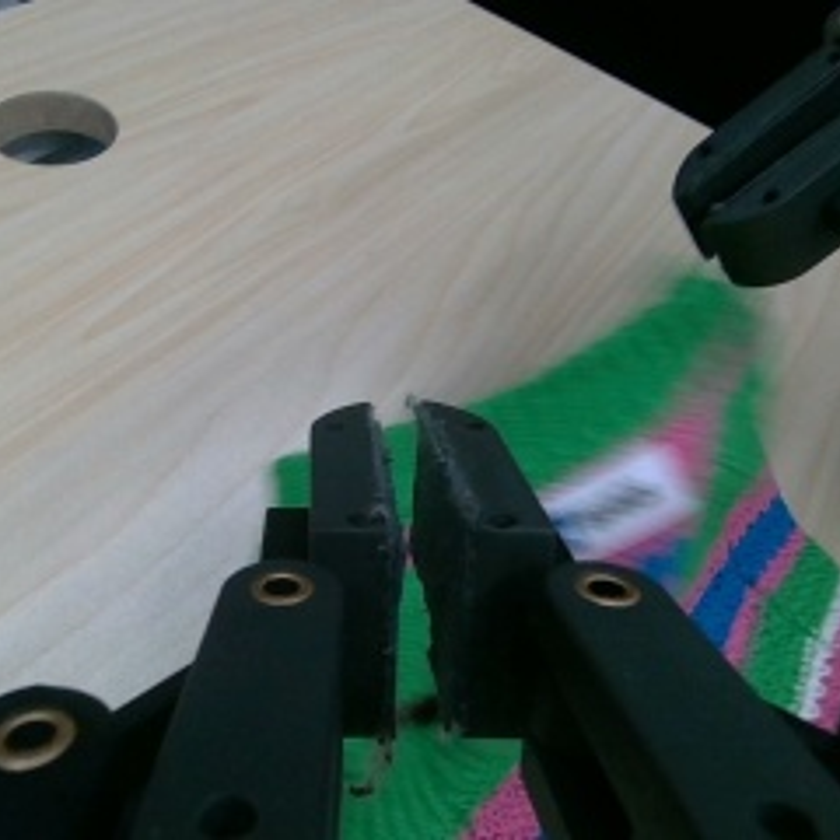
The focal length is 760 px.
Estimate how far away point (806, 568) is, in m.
0.22
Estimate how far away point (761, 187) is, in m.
0.15
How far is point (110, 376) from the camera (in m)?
0.23
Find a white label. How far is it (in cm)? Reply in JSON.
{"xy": [631, 498], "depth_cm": 22.7}
